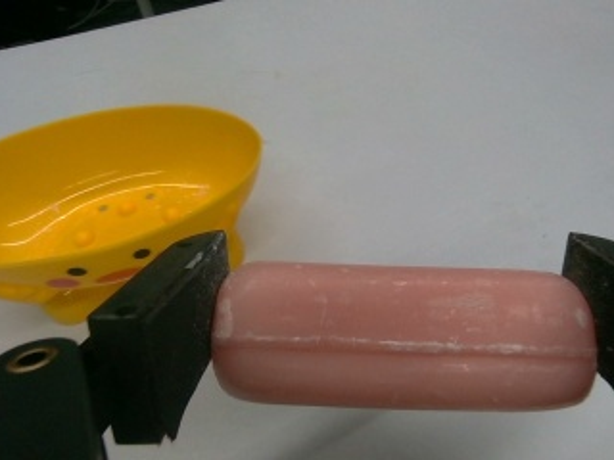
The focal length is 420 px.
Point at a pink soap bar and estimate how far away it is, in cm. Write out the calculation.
Location: (354, 336)
Opposite edges: (213, 331), (593, 343)
Apparent size = √((593 − 213)² + (343 − 331)²) = 380 px
Real size ≈ 7.2 cm
Distance = focal length × real size ÷ apparent size = 420 × 7.2 ÷ 380 = 8.0 cm
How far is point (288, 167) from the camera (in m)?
0.24
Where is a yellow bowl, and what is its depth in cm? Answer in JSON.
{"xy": [91, 188], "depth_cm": 18.4}
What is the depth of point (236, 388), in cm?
7.9
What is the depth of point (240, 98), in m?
0.28
